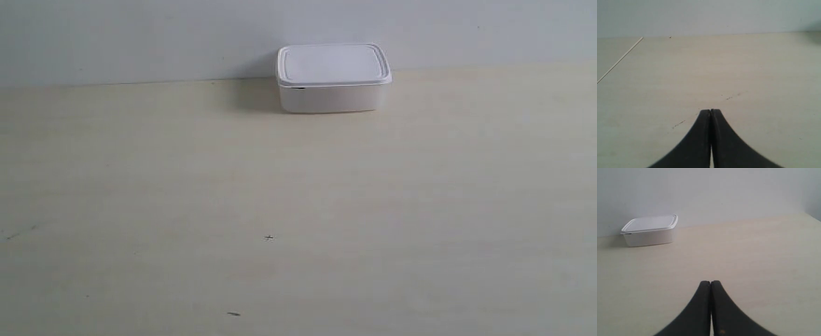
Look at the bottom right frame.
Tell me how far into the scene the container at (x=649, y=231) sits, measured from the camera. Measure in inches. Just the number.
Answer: 23.5
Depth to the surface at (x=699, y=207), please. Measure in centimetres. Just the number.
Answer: 69.9
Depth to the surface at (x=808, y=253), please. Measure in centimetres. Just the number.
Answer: 47.5
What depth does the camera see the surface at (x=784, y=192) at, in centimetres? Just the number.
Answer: 68.1
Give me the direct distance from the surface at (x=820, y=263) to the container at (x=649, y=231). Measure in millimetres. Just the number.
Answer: 516
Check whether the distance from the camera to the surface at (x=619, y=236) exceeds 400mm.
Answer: Yes.
